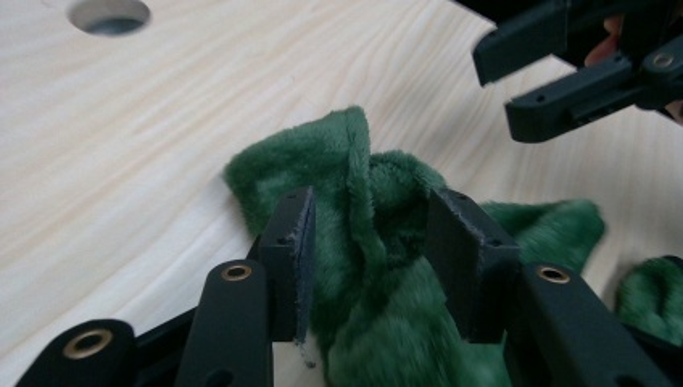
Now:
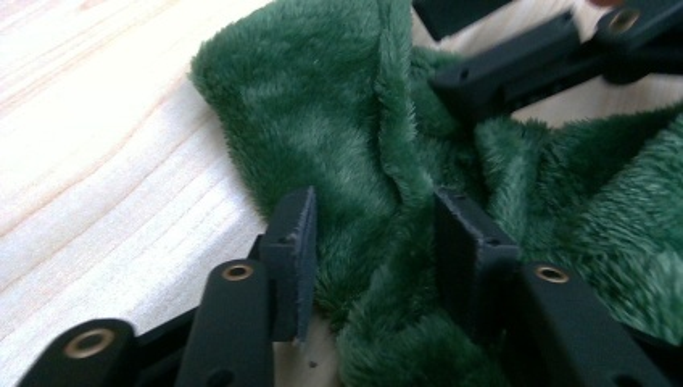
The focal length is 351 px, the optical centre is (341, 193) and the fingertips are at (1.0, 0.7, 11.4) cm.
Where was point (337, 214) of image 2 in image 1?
[324, 266]
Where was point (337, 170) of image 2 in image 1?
[322, 237]
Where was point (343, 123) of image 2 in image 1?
[325, 206]
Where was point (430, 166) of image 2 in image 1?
[383, 238]
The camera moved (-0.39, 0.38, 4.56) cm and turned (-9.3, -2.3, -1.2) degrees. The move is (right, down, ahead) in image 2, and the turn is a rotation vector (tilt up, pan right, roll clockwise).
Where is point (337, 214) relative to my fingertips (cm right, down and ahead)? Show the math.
Same point in image 1: (324, 266)
Lens distortion: small
Corrected for the turn = (324, 266) rotated by (9.3, 2.3, 1.2) degrees = (337, 208)
Shift in y = 208 - 214 = -6 px, too small to triangulate
Estimated depth ≈ 9.6 cm
Right of the camera = (x - centre x) * depth / focal length = (337 - 341) * 9.6 / 351 = -0.1 cm
Down from the camera = (y - centre y) * depth / focal length = (214 - 193) * 9.6 / 351 = 0.6 cm
From the fingertips = (right, down, depth) - fingertips = (-0.1, 0.6, 9.6) - (1.0, 0.7, 11.4) = (-1.1, -0.1, -1.8) cm
Between the fingers? yes
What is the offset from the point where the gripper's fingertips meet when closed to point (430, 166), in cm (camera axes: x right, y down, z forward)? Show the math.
Same point in image 1: (383, 238)
Lens distortion: small
Corrected for the turn = (383, 238) rotated by (9.3, 2.3, 1.2) degrees = (397, 182)
Shift in x = 397 - 430 = -33 px
Pixels from centre = 397 - 341 = 56 px
Depth = (focal length * move right - pixels from centre * move ahead) / shift = (351 * (-0.39) - 56 * 4.56) / (-33) = (-136.89 - 255.36) / (-33) = -392.25 / (-33) = 11.9 cm
Right of the camera = (x - centre x) * depth / focal length = (430 - 341) * 11.9 / 351 = 3.0 cm
Down from the camera = (y - centre y) * depth / focal length = (166 - 193) * 11.9 / 351 = -0.9 cm
From the fingertips = (right, down, depth) - fingertips = (3.0, -0.9, 11.9) - (1.0, 0.7, 11.4) = (2.0, -1.6, 0.5) cm
Between the fingers? maybe
